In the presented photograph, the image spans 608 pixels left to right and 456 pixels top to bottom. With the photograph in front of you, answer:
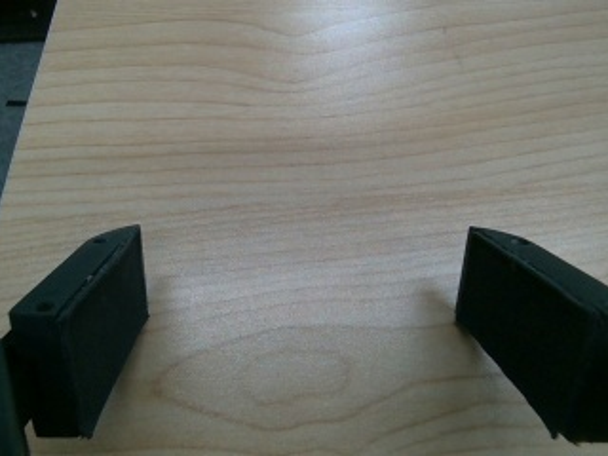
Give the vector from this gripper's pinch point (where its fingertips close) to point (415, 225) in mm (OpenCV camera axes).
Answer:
(31, -8, 3)

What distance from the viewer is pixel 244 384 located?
3.66 inches

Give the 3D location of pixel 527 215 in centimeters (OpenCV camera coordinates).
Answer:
(6.2, -0.3, 12.1)

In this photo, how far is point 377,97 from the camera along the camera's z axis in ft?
0.46

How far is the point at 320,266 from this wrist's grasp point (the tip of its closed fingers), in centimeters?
0.8

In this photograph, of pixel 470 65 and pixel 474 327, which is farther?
pixel 470 65

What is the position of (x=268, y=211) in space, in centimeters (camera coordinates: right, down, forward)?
(-1.0, -0.5, 11.5)

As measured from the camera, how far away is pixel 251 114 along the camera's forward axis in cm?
13.2

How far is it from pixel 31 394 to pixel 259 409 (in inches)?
1.84

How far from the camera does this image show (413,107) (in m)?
0.14

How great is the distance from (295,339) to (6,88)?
4.179ft

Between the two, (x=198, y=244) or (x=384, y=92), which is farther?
(x=384, y=92)

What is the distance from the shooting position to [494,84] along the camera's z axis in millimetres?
147

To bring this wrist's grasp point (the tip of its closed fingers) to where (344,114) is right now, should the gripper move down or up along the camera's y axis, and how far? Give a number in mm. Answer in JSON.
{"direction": "up", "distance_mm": 44}

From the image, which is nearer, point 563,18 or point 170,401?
point 170,401

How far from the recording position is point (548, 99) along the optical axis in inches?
5.70

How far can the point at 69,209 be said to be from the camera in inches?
4.34

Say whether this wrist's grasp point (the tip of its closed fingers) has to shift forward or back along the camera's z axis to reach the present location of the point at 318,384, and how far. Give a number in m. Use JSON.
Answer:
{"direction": "back", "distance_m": 0.020}

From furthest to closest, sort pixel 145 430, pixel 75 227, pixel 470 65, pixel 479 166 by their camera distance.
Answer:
pixel 470 65, pixel 479 166, pixel 75 227, pixel 145 430

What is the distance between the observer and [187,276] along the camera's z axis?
0.10 metres

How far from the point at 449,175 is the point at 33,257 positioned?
119 millimetres

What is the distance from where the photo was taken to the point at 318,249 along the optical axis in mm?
111

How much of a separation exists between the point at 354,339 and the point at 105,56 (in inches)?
5.01

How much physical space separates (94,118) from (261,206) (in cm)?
6.3

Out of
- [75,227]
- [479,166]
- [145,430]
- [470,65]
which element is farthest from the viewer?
[470,65]

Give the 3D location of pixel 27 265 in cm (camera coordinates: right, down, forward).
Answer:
(-7.2, 1.0, 10.2)
